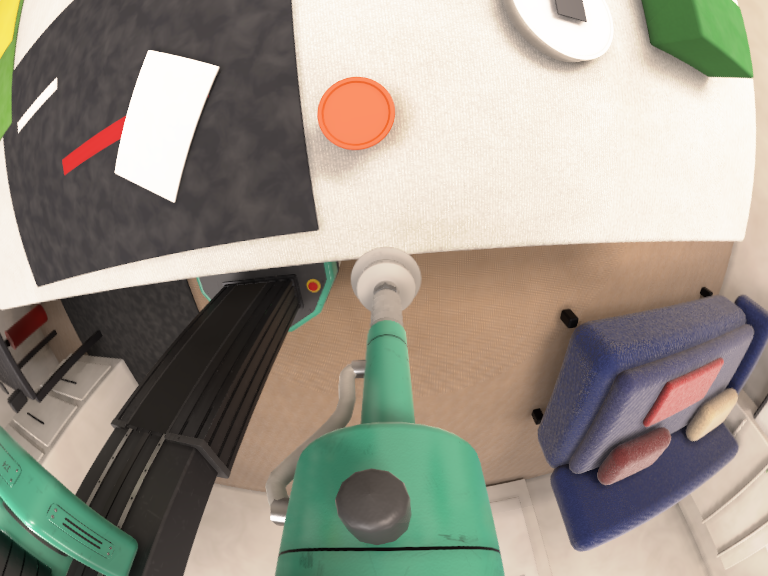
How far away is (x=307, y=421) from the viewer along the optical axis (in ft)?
5.534

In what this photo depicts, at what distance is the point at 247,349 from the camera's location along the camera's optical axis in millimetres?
623

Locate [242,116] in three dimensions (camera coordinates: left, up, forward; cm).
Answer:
(19.4, 23.5, 33.2)

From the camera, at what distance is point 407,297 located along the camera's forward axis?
0.179 m

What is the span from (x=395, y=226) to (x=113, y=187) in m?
0.515

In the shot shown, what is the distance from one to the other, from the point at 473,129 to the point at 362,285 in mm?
303

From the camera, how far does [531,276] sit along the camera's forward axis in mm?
1236

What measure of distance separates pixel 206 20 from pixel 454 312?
51.61 inches

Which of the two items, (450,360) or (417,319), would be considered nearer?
(417,319)

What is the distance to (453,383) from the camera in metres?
1.525

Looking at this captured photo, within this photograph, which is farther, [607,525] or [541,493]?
[541,493]

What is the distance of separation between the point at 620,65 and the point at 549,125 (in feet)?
0.656

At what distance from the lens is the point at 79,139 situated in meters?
0.307

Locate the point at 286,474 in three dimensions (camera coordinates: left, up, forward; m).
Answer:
(0.029, -0.055, 0.073)

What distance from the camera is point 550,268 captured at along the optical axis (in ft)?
3.994

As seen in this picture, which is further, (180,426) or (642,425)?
(642,425)

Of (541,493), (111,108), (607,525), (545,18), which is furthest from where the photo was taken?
(541,493)

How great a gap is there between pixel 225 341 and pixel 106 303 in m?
1.500

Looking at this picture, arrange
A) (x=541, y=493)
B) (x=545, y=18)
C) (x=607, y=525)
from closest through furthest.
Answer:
1. (x=545, y=18)
2. (x=607, y=525)
3. (x=541, y=493)

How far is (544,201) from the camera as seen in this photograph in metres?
0.391

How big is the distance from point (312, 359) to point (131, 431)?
3.519ft

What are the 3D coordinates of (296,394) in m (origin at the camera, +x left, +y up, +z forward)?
(0.496, -0.604, 1.573)

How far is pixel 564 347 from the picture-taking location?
4.689 ft
